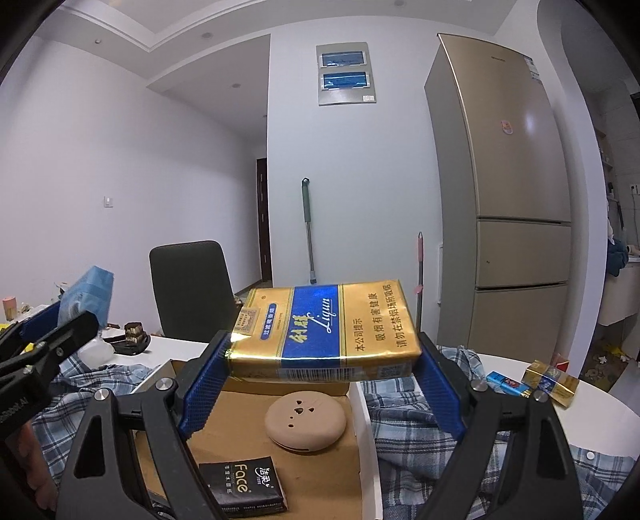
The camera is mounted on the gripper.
**Question:** Say which is nearer to the lens: the blue lighter seen at (504, 380) or point (245, 192).
**Answer:** the blue lighter seen at (504, 380)

**Question:** What is the depth value of the blue plaid shirt seen at (407, 437) in cm? Round it.
**Answer:** 17 centimeters

**Question:** Depth reading at the dark chair seen at (192, 288) in cm? Round it.
**Answer:** 96 centimeters

**Question:** I'd like the distance from the camera to the round beige case seen at (306, 420). Answer in cm. Round it.
**Answer:** 21 centimeters

**Question:** Is point (146, 117) located more distant from the camera compared to point (400, 277)? Return a boolean.
**Answer:** true

**Question:** how far is it the round beige case seen at (306, 420) to the blue lighter seen at (504, 380)
Answer in cm. Round it.
**Answer:** 25 centimeters

**Question:** How much farther away does point (169, 152) sit than point (421, 287) in cm? Round it.
**Answer:** 100 centimeters

**Question:** what's the real distance point (361, 101) to the blue plaid shirt seen at (407, 437)
Answer in cm. Round it.
**Answer:** 147 centimeters

